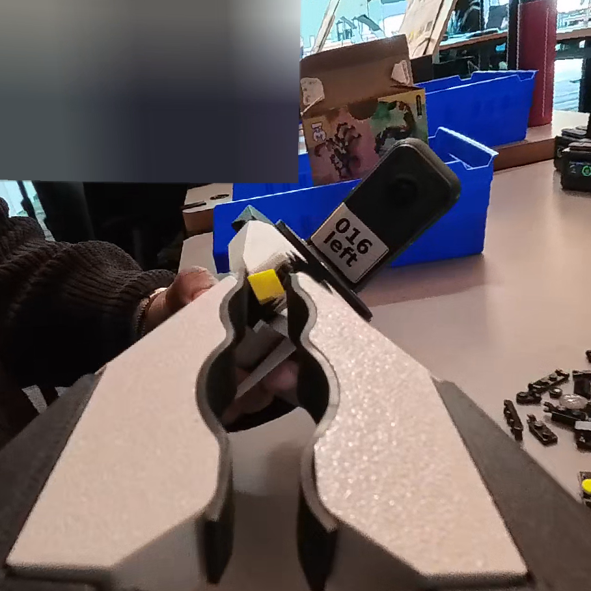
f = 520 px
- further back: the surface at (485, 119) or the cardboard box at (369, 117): the surface at (485, 119)
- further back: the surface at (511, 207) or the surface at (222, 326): the surface at (511, 207)
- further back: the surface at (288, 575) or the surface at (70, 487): the surface at (288, 575)
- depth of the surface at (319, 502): 7.1cm
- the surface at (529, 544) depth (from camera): 6.7cm
